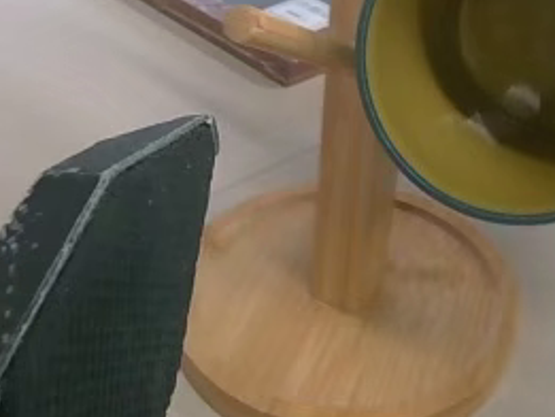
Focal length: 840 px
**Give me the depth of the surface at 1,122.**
Somewhere near 39 centimetres.

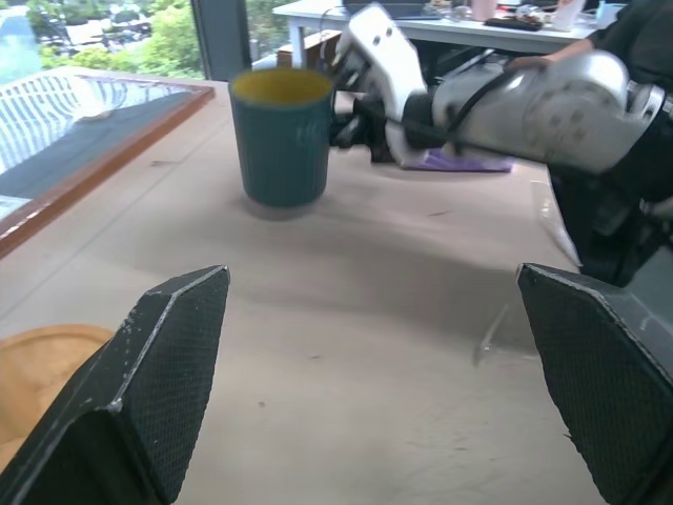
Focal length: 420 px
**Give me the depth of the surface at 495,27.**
Somewhere near 99 centimetres.

